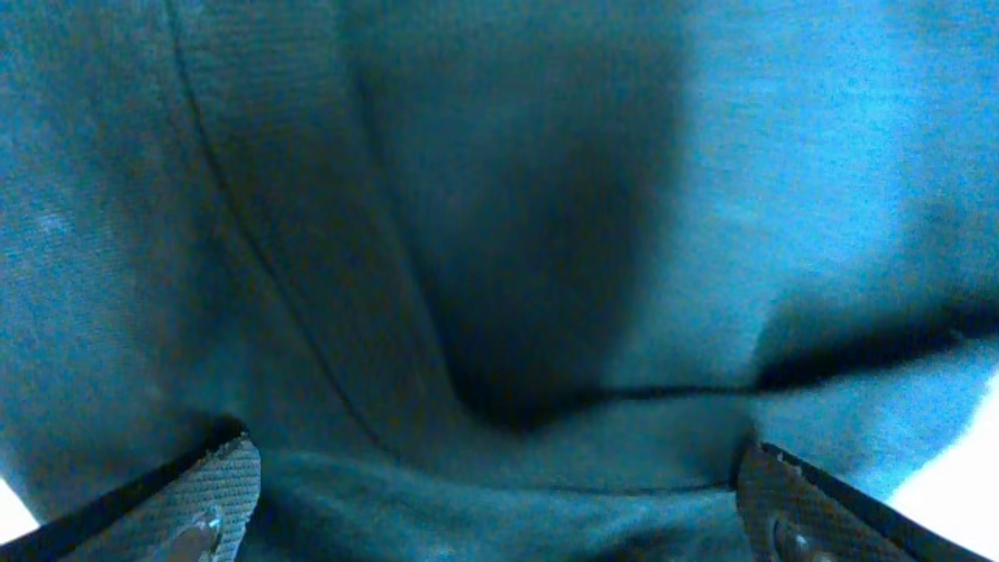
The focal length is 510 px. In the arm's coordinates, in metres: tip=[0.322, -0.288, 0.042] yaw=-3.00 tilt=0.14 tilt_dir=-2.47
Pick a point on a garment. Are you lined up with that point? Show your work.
Garment: pixel (397, 220)
Where the gripper would land: (491, 433)
Offset right in the picture ≈ -0.017 m
Offset up in the picture ≈ 0.044 m
Picture right, in the arm's axes = (cos(yaw), sin(yaw)) = (cos(-3.00), sin(-3.00)) = (-0.990, -0.141)
Picture up, in the arm's axes = (-sin(yaw), cos(yaw)) = (0.141, -0.990)
Move = offset right · picture right + offset up · picture up = -0.017 · (-0.990, -0.141) + 0.044 · (0.141, -0.990) = (0.023, -0.041) m
Target = tip + move = (0.322, -0.288) + (0.023, -0.041) = (0.345, -0.329) m
Distance to move = √(0.023² + (-0.041)²) = 0.047 m
Lined up (within 0.02 m)? 0.047 ≥ 0.02, so no
